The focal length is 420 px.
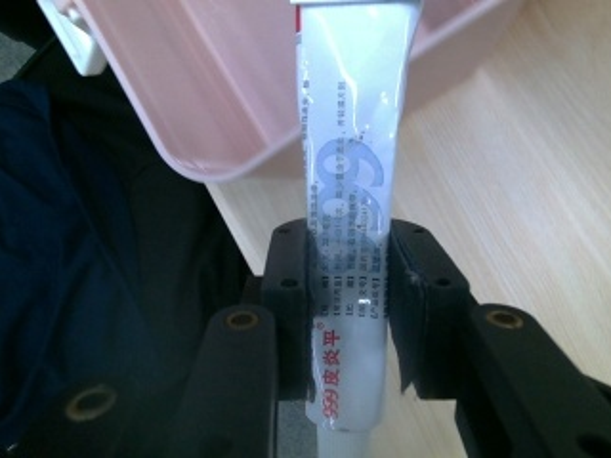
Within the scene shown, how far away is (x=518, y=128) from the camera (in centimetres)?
23.4

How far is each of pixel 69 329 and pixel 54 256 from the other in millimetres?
62

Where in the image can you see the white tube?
(350, 191)

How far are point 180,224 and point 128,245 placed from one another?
0.156 ft

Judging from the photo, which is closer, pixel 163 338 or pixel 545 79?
pixel 545 79

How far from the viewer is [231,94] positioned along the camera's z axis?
0.867 feet

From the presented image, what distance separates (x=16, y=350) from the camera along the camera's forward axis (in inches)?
13.49

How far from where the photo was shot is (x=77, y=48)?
17.8 centimetres

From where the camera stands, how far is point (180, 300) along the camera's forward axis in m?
0.352

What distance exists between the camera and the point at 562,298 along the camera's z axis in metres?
0.237

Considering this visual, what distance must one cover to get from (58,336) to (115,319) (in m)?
0.046

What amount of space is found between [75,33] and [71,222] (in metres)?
0.204

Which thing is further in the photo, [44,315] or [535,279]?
[44,315]

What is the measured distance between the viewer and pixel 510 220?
0.787 feet

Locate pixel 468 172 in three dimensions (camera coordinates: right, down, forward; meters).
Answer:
(0.096, -0.033, 0.243)

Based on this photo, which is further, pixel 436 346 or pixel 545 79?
pixel 545 79

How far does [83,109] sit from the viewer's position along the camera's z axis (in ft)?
1.259

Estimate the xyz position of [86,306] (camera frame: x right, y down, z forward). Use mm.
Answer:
(-181, 64, 343)
